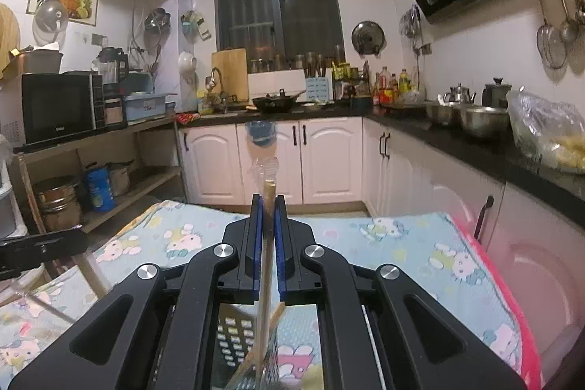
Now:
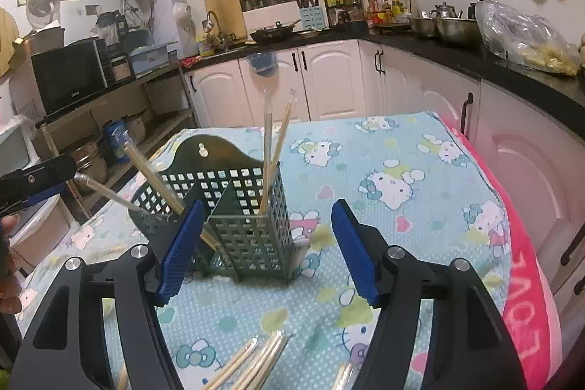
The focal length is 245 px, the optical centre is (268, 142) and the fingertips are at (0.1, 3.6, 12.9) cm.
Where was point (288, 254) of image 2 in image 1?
out of view
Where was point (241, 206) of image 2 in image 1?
[225, 358]
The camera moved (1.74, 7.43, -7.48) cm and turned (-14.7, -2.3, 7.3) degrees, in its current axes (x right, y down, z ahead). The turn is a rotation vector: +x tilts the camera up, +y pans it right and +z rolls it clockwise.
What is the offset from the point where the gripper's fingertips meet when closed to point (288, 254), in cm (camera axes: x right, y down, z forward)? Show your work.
In image 1: out of view, so can't triangulate
Depth by eye ≈ 26.8 cm
Right of the camera ≈ 2.5 cm
Down from the camera ≈ 13.2 cm
From the fingertips = (right, down, depth) - fingertips = (2.5, 13.2, 26.8) - (0.1, 3.6, 12.9) = (2.4, 9.6, 13.9) cm
If I closed now, would that point be between the fingertips? no
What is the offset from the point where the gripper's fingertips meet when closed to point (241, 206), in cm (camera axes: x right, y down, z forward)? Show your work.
In image 1: (225, 358)
Lens distortion: too large to triangulate
Depth by eye ≈ 29.6 cm
Right of the camera ≈ -3.2 cm
Down from the camera ≈ 7.9 cm
From the fingertips = (right, down, depth) - fingertips = (-3.2, 7.9, 29.6) - (0.1, 3.6, 12.9) = (-3.3, 4.3, 16.7) cm
If I closed now, would that point be between the fingertips? no
